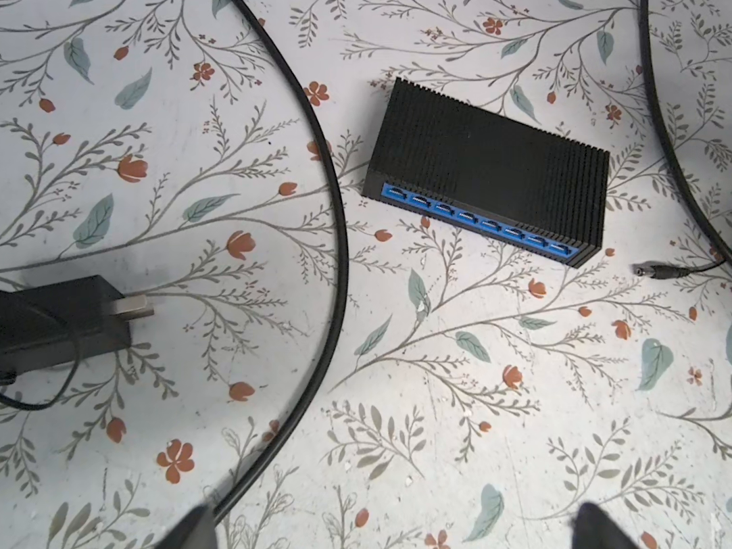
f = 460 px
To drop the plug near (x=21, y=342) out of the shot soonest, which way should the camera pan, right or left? Right
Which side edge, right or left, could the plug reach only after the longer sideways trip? Right
